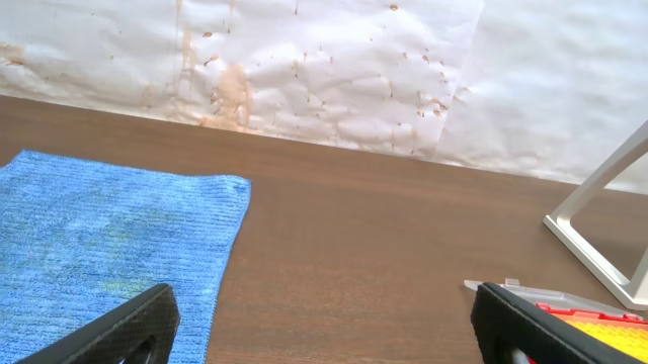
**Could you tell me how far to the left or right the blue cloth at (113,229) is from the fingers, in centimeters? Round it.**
Left 22cm.

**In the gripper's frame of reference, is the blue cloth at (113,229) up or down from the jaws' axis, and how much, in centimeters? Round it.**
Down 12cm.

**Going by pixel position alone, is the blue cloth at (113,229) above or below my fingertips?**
Above.

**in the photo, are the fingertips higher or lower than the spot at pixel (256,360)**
Higher.

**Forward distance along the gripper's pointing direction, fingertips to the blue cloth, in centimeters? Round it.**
Roughly 20cm.

